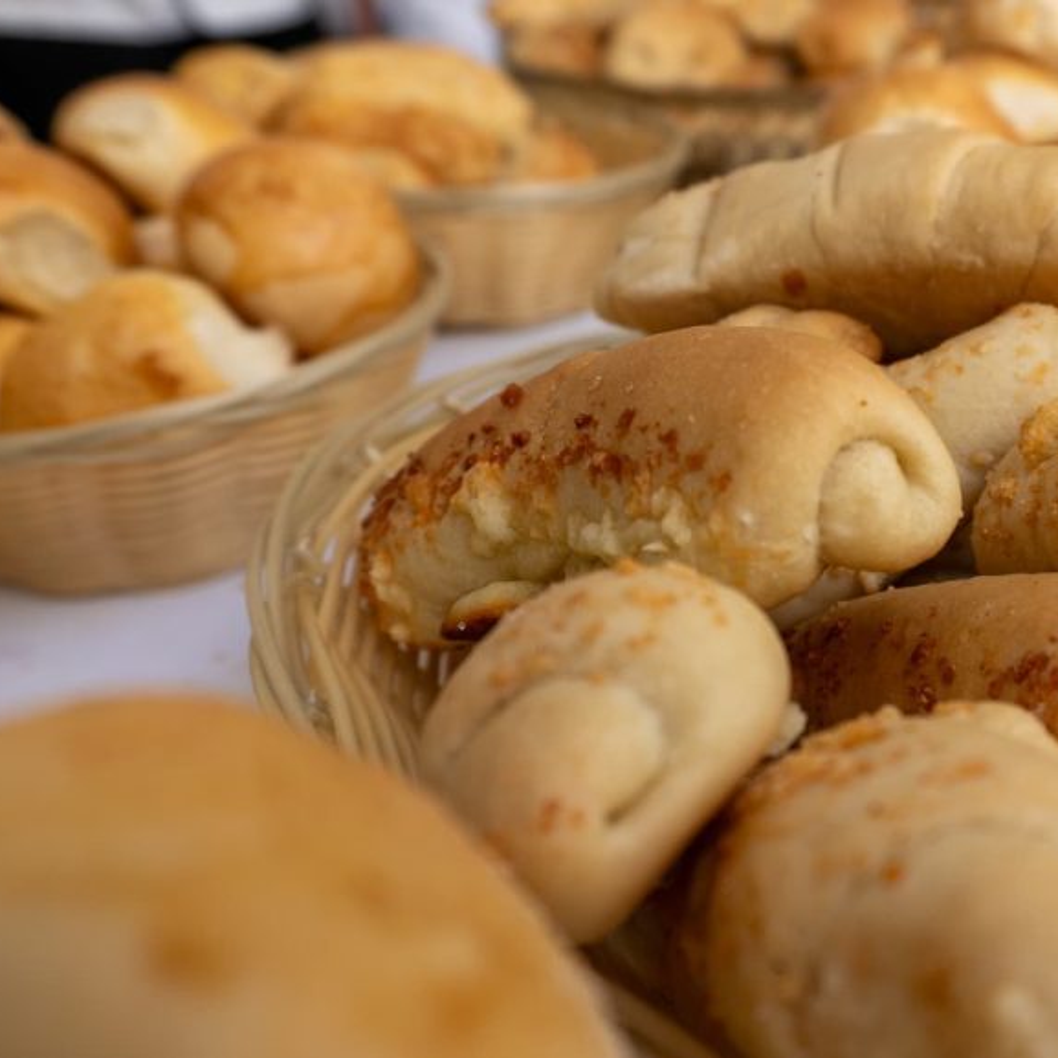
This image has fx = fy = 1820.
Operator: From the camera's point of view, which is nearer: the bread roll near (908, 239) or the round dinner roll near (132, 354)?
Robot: bread roll
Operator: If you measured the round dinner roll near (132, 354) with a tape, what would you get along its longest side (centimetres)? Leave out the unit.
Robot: 7.4
